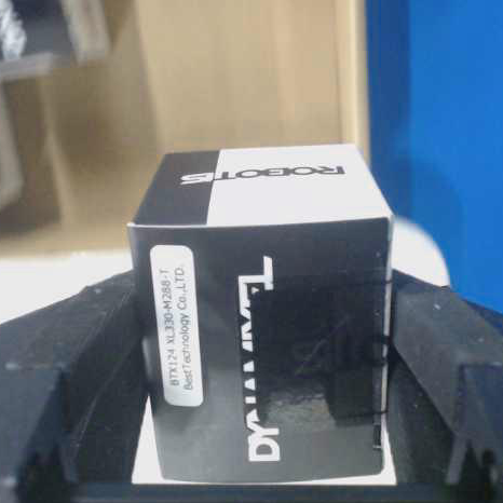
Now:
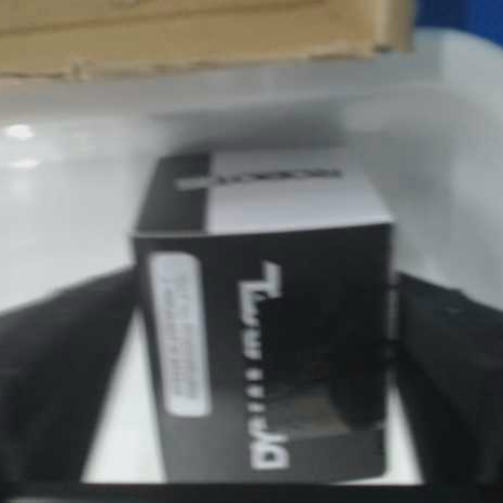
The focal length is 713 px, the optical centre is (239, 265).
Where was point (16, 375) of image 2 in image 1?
on the gripper
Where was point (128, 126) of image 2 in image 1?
hidden
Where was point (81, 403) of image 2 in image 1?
on the gripper
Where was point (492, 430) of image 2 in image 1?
on the gripper
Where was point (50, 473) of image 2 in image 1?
on the gripper
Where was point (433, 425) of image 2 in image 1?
on the gripper
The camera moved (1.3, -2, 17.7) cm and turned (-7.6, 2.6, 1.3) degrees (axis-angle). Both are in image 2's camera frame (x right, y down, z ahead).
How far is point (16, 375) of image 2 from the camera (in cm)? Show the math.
Same point in image 1: it moves with the camera, so can't triangulate
Depth by eye ~ 9.4 cm
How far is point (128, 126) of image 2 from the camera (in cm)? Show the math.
Same point in image 1: hidden, so can't triangulate
Depth by eye ~ 17.0 cm
